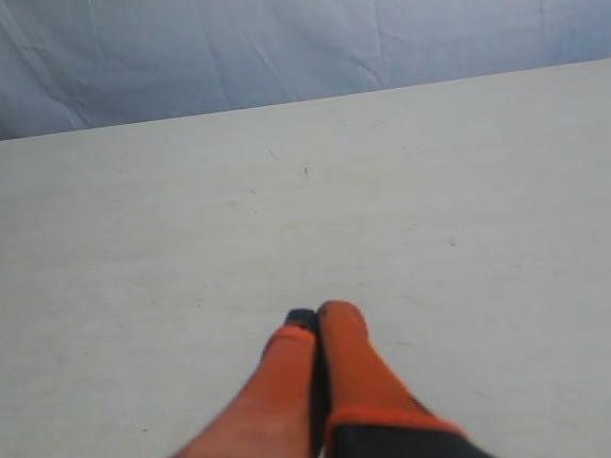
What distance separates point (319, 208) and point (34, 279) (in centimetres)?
25.5

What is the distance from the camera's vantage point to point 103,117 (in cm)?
85.8

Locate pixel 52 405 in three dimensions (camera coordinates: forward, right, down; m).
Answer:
(0.348, -0.163, 0.114)

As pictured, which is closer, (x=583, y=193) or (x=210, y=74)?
(x=583, y=193)

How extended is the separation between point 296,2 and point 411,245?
447mm

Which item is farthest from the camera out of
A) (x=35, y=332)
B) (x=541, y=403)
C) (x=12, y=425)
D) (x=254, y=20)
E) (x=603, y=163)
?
(x=254, y=20)

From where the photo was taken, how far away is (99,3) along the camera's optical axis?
0.742 metres

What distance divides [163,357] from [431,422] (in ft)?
1.038

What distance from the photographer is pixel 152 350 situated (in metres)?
0.371

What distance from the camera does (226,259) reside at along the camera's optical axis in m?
0.438

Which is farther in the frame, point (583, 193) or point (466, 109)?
point (466, 109)

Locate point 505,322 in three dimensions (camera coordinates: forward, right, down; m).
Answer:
(0.336, 0.128, 0.060)

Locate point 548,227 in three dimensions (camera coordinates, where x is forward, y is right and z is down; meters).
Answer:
(0.400, 0.187, -0.001)

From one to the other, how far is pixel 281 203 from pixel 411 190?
0.121 meters

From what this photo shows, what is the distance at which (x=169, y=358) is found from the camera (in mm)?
362

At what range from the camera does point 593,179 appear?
43.7 cm

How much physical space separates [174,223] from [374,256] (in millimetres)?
199

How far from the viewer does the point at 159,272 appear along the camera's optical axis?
1.441ft

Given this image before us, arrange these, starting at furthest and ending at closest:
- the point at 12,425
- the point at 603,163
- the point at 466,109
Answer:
the point at 466,109 → the point at 603,163 → the point at 12,425

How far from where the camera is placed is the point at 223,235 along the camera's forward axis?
466 mm

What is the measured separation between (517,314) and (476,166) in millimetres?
185

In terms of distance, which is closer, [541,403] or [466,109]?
[541,403]

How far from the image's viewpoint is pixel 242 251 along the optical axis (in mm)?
442
